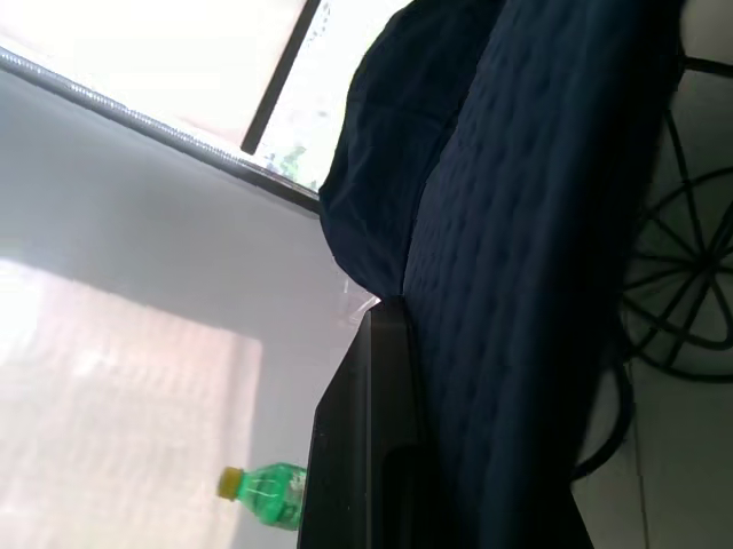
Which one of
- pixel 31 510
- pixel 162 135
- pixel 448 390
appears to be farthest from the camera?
pixel 162 135

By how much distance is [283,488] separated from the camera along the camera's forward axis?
17.99 inches

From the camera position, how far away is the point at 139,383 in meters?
0.64

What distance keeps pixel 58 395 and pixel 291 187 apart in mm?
504

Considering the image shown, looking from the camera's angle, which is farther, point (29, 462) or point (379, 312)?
point (29, 462)

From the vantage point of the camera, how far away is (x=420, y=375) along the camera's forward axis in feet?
0.23

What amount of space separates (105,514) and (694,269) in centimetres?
68.5

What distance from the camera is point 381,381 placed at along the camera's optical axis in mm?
67

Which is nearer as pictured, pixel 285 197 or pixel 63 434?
pixel 63 434

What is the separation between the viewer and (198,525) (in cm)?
60.6

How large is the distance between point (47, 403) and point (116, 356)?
0.320ft

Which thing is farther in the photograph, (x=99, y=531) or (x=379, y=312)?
(x=99, y=531)

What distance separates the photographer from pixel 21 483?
54.5 cm

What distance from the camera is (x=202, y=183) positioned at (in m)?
0.82

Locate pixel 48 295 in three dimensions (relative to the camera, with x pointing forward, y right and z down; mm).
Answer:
(633, -451, 28)

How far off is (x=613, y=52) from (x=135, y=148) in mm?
896

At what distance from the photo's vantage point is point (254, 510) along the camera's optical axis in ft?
1.49

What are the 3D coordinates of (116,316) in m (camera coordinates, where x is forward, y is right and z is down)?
(0.660, -0.368, 0.059)

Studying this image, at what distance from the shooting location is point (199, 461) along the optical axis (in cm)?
63.4

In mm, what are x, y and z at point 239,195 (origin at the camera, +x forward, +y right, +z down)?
(840, -235, -152)

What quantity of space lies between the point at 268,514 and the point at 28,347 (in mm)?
412

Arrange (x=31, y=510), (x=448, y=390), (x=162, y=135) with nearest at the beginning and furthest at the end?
(x=448, y=390) < (x=31, y=510) < (x=162, y=135)

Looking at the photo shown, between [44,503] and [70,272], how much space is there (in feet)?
1.01
